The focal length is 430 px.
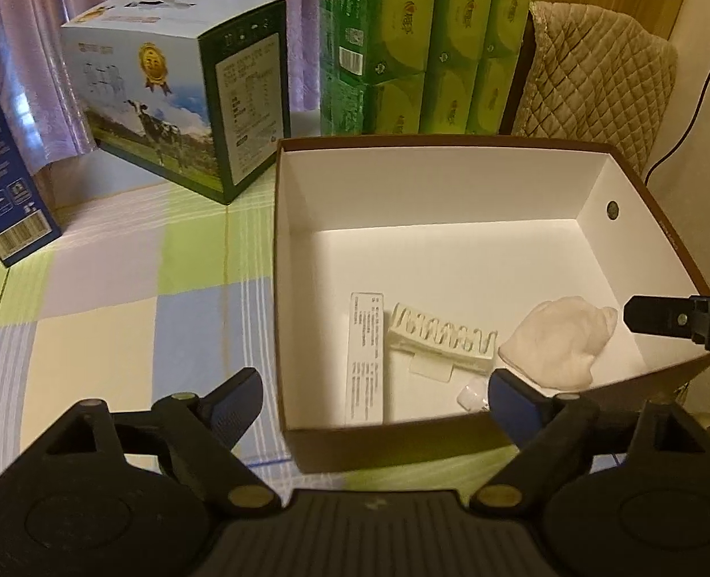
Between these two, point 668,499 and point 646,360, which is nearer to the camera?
point 668,499

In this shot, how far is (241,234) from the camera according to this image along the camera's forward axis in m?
0.43

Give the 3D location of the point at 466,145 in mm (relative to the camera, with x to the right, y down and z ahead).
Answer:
(101, -130, 364)

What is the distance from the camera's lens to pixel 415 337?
321 mm

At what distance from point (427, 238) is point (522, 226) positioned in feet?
0.38

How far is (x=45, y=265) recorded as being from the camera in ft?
1.30

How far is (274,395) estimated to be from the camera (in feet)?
1.10

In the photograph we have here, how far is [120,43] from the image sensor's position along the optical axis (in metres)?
0.34

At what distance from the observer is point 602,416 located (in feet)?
0.28

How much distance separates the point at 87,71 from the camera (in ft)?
1.30

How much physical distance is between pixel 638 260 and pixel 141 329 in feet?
1.60

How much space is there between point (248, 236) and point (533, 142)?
30.3cm

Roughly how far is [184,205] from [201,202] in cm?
2.1

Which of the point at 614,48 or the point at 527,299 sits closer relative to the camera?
the point at 527,299

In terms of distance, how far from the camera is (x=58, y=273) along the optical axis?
1.286 feet

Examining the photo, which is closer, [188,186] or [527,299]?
[527,299]

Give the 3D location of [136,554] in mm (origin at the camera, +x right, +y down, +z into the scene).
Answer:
(-31, 37, 45)

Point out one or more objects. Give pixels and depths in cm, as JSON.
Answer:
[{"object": "cloth", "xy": [559, 344], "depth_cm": 33.2}, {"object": "flat packet", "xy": [367, 355], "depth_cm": 31.7}, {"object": "box", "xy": [667, 230], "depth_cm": 31.2}, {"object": "comb-like rack", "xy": [442, 344], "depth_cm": 32.0}]
